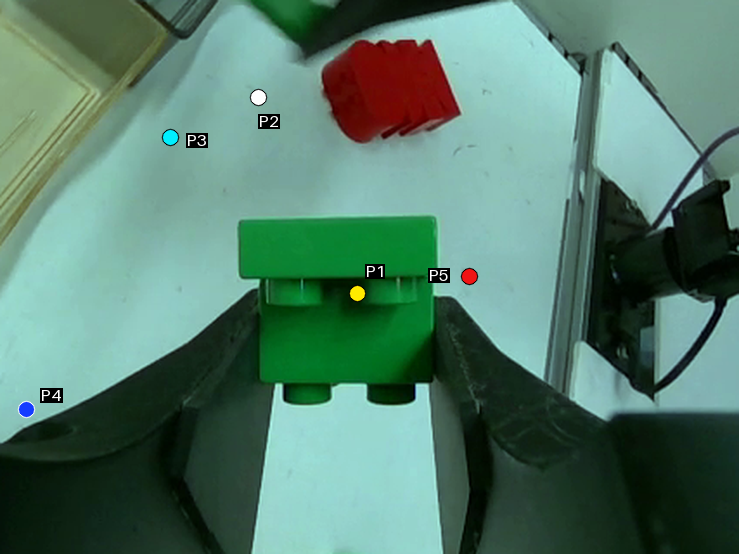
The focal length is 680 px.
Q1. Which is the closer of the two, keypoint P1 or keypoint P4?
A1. keypoint P1

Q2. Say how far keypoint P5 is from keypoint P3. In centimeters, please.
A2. 24.6 cm

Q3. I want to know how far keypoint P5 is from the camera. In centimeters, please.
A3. 51.6 cm

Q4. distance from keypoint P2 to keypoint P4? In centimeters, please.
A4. 22.7 cm

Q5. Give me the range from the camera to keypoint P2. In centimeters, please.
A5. 42.4 cm

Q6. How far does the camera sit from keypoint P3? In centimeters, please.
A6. 37.5 cm

